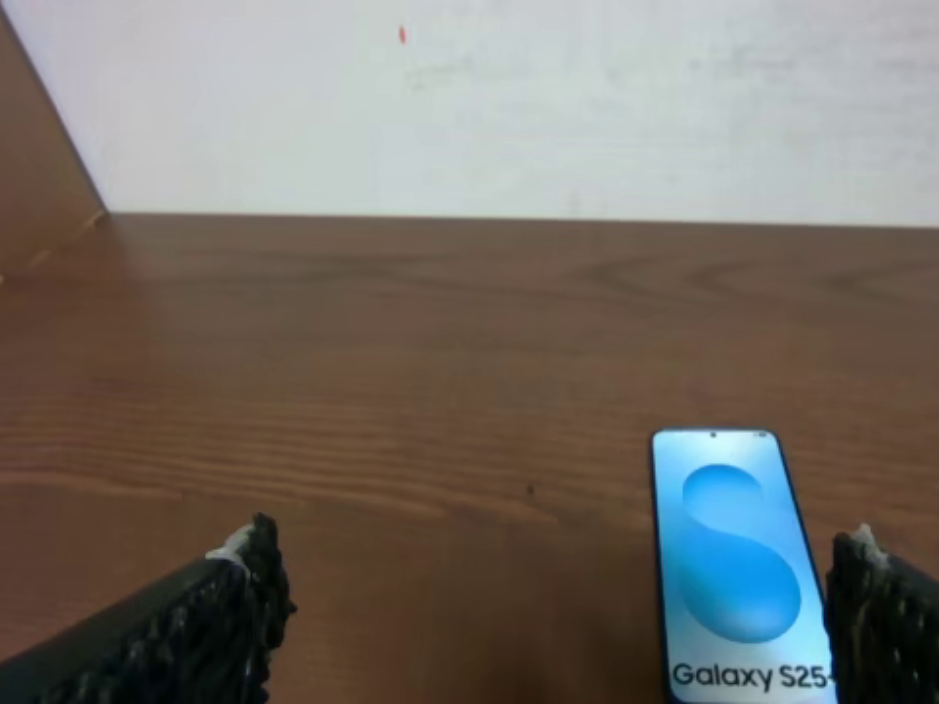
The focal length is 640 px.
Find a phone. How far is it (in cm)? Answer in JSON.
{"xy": [746, 648], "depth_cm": 27.3}
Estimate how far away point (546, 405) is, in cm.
40.7
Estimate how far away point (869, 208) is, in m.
0.58
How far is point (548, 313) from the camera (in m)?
0.49
